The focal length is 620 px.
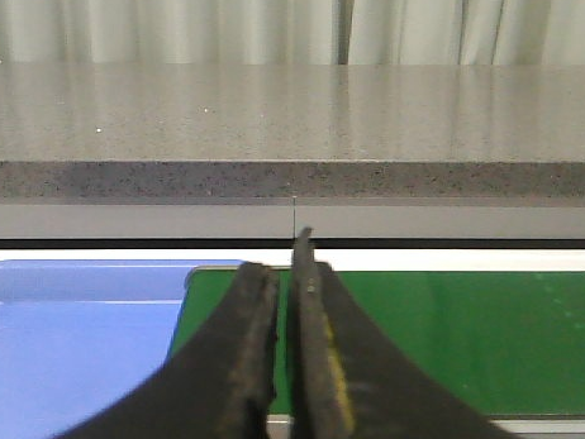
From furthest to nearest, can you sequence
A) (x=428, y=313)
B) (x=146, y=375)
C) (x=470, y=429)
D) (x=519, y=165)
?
(x=519, y=165) → (x=146, y=375) → (x=428, y=313) → (x=470, y=429)

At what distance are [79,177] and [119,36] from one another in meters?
0.612

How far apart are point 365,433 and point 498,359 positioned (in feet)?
1.034

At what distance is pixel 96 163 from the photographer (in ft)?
1.981

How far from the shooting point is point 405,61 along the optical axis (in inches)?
44.09

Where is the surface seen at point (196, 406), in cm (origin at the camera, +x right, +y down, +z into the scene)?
(-1.1, 2.0, 7.1)

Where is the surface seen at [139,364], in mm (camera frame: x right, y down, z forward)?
(-109, 103, 459)

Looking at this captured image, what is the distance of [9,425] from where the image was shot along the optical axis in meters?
0.402

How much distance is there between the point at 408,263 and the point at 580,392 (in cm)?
28.9

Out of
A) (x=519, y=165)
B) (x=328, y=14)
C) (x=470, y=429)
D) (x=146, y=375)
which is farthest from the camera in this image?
(x=328, y=14)

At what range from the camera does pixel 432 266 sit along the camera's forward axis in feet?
2.001

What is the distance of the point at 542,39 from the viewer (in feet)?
3.752

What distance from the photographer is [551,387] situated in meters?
0.335

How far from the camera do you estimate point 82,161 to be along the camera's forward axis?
60.3 cm

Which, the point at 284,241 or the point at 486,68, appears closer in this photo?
the point at 284,241

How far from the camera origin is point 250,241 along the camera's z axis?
0.648 meters

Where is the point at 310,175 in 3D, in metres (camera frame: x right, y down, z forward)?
(0.018, -0.044, 0.611)

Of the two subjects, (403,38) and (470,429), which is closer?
(470,429)

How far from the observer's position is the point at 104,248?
64.8cm

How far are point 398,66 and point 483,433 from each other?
1101 mm

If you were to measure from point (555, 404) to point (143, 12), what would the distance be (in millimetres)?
1004

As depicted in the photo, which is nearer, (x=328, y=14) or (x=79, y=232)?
(x=79, y=232)

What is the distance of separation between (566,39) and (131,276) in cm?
96.2
